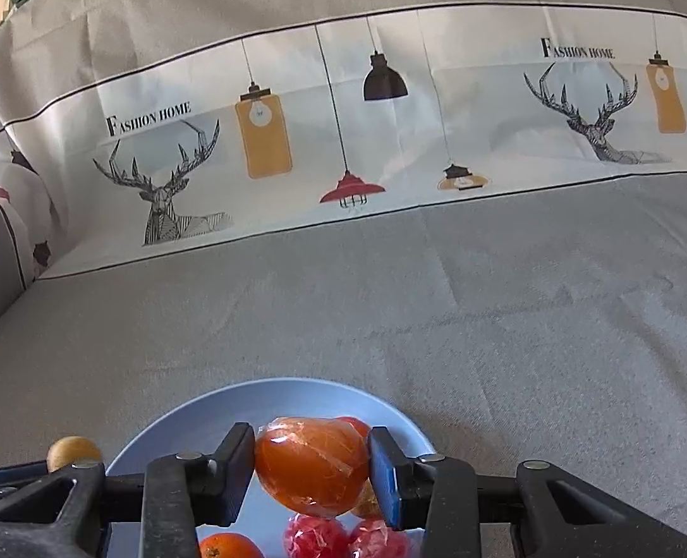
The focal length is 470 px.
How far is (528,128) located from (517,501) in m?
0.61

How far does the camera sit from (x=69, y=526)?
60 mm

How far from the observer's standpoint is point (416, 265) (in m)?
0.42

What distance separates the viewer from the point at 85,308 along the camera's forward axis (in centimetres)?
46.3

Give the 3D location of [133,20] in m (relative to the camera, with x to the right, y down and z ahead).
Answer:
(-0.283, -0.370, 0.543)

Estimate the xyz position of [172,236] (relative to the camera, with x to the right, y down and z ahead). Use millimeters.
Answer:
(-217, -58, 577)

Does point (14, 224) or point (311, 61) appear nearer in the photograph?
point (14, 224)

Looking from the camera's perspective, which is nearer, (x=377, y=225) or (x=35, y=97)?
(x=377, y=225)

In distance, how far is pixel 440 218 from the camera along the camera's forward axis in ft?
1.62

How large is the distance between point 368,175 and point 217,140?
0.21m

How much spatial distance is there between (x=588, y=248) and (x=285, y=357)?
0.968ft

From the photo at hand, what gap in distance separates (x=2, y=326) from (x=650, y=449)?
0.63 m

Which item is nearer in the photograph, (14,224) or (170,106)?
(14,224)

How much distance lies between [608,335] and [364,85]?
1.411 ft

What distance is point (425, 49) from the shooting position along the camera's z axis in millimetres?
566

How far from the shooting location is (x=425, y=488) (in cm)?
9.2

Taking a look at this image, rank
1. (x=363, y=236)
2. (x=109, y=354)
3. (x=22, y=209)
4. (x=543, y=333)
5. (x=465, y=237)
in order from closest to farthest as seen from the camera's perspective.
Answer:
(x=543, y=333)
(x=109, y=354)
(x=465, y=237)
(x=363, y=236)
(x=22, y=209)

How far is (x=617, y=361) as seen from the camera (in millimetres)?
284

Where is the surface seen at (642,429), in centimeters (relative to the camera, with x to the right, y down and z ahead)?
(18.2, 8.5, 23.3)

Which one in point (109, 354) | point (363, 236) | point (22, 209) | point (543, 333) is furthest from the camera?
point (22, 209)

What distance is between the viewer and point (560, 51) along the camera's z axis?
55.6 cm

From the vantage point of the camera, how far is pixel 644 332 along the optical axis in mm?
300

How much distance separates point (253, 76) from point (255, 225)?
20.7cm
